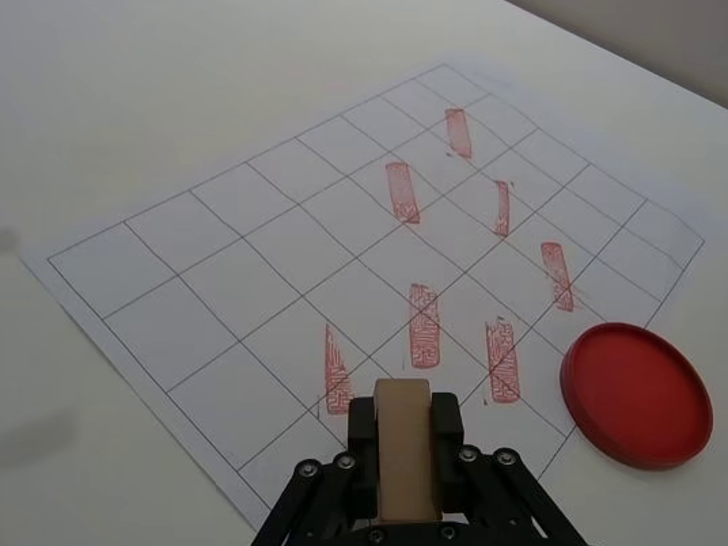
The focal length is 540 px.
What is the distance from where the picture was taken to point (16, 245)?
22.2 cm

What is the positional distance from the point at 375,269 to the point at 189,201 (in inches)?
3.48

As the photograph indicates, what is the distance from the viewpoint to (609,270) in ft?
0.846

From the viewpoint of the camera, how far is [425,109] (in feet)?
0.956

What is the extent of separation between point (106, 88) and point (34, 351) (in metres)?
0.140

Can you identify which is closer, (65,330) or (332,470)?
(332,470)

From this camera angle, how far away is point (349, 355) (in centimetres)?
22.1

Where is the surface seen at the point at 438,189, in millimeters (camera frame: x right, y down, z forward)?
(37, -42, 266)

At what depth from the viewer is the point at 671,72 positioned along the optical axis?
1.315ft

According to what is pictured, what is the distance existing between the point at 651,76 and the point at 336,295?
26.7 cm

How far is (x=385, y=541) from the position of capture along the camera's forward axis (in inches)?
4.32

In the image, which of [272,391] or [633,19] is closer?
[272,391]

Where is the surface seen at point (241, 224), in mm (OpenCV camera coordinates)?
(-55, -22, 243)

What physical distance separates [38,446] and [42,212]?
0.330 ft

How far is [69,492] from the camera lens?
0.579ft

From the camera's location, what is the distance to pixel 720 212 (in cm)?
28.1

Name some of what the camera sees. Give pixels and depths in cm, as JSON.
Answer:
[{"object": "flat round red disc", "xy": [637, 394], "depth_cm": 22.2}, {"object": "stamp", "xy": [405, 466], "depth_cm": 15.2}]

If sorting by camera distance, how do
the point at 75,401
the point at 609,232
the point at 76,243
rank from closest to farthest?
the point at 75,401 → the point at 76,243 → the point at 609,232
